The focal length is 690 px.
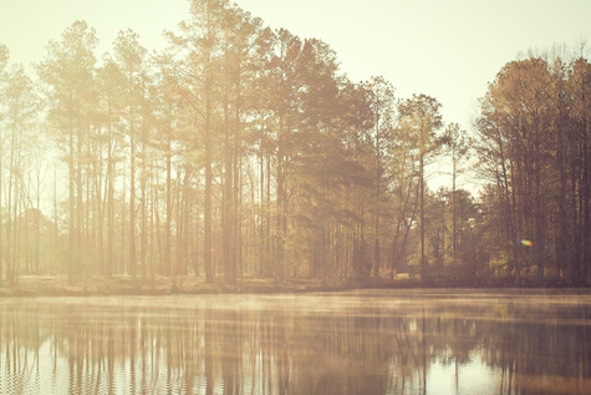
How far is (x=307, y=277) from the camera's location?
56.1m

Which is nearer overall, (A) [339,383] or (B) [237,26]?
(A) [339,383]

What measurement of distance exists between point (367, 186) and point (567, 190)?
16.4 meters

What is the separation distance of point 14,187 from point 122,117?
15635 mm

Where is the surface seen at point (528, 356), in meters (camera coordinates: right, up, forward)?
(5.02, -3.43, 14.70)

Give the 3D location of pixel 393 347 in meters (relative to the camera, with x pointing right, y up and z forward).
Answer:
(2.35, -3.57, 16.40)

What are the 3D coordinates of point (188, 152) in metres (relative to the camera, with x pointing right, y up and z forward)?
(-6.98, 2.93, 44.97)

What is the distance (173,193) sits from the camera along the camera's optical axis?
6488 centimetres

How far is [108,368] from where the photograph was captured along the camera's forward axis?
1316 cm

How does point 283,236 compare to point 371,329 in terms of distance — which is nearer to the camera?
point 371,329

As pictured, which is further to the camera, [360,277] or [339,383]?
[360,277]

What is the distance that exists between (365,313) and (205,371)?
587 inches

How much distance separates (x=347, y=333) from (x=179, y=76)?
1121 inches

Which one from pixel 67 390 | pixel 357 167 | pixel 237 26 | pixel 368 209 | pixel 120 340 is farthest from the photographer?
pixel 368 209

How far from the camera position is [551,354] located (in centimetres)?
1501

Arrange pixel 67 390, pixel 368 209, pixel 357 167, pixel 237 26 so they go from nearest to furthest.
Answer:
pixel 67 390, pixel 237 26, pixel 357 167, pixel 368 209

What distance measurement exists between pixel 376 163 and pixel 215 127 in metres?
22.0

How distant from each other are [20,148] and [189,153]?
18263 millimetres

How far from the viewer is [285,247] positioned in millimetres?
47910

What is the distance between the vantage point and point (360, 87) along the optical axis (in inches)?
2395

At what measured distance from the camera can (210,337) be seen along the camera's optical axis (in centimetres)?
1851

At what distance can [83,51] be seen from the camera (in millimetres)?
46341

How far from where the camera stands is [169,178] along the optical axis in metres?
51.4
